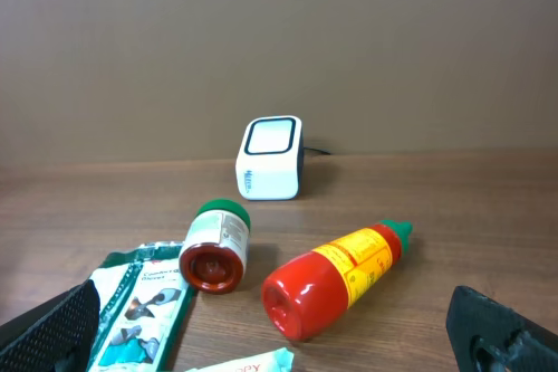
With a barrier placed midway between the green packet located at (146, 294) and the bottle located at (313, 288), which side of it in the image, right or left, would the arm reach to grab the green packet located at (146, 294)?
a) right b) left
b) left
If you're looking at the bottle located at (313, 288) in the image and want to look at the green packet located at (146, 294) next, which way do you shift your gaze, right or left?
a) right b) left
b) left
